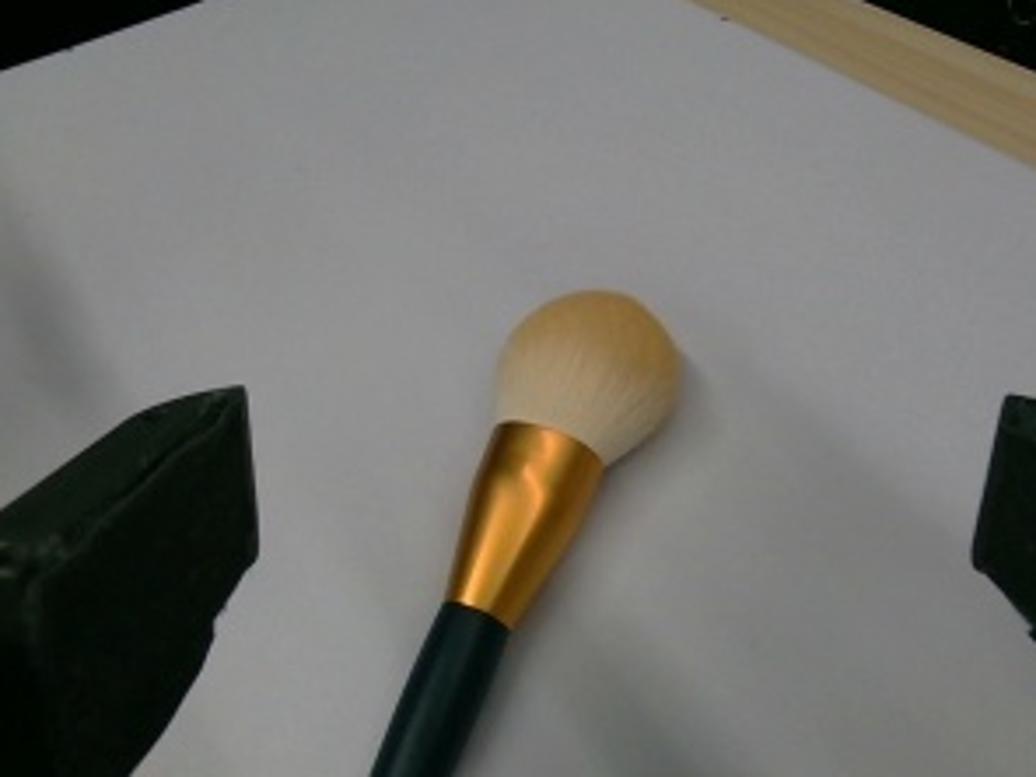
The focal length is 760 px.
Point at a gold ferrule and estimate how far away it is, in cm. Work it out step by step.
Location: (537, 481)
Opposite edges: (484, 610), (555, 432)
Apparent size = √((555 - 484)² + (610 - 432)²) = 192 px
Actual size ≈ 4.5 cm
Depth = focal length · actual size / apparent size = 760 · 4.5 / 192 = 17.8 cm
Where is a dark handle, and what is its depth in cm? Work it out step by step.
Location: (460, 659)
Opposite edges: (409, 686), (473, 713)
Apparent size = √((473 - 409)² + (713 - 686)²) = 69 px
Actual size ≈ 1.5 cm
Depth = focal length · actual size / apparent size = 760 · 1.5 / 69 = 16.5 cm
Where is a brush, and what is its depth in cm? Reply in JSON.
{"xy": [586, 365], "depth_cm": 19.1}
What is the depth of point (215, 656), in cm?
18.0
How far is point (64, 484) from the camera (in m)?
0.065
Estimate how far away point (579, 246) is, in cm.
26.0
